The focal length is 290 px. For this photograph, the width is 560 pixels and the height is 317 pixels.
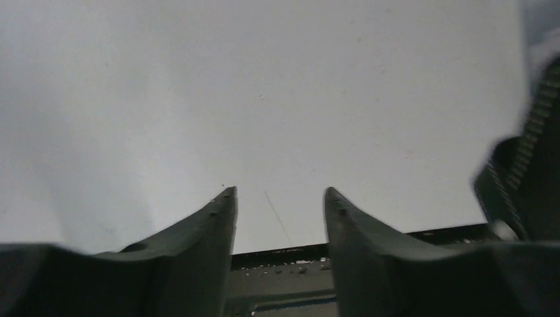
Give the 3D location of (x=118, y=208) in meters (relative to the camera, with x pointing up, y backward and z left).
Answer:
(-0.053, -0.301, 0.175)

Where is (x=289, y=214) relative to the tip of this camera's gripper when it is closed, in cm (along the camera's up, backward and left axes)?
(-4.3, -16.9, -1.0)

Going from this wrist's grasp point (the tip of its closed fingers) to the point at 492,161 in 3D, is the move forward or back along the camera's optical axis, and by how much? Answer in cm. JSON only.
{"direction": "back", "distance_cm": 4.9}

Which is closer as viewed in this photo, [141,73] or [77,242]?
[141,73]

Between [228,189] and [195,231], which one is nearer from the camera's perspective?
[195,231]

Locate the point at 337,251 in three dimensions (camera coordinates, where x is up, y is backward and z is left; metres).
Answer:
(-0.039, -0.120, -0.023)

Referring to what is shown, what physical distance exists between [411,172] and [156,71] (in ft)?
0.936

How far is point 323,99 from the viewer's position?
0.288m

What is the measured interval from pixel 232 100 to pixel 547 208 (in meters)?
0.244

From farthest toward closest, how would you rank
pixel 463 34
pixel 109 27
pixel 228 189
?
pixel 463 34
pixel 109 27
pixel 228 189

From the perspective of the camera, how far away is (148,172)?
0.293m

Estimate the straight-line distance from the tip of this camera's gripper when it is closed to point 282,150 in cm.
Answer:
15.2

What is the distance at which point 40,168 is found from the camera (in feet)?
0.932

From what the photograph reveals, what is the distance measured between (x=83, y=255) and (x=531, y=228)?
5.00 inches

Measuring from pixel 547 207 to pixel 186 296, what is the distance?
0.113 meters

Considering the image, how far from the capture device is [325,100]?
0.945ft

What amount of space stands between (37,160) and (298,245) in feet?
0.936

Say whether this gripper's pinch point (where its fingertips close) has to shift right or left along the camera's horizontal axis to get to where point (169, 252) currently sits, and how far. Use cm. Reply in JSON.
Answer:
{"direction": "left", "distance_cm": 2.6}

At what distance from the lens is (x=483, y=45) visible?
285 mm

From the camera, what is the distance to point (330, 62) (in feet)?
0.913

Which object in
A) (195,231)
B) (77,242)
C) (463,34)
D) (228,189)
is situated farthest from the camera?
(77,242)

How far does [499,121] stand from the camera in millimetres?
308

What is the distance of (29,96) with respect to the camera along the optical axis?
26.5 cm

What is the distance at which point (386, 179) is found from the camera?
0.316 meters

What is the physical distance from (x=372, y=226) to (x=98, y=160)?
0.291m

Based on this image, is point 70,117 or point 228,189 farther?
point 70,117

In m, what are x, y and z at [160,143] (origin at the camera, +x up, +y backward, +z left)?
(0.015, -0.286, 0.123)
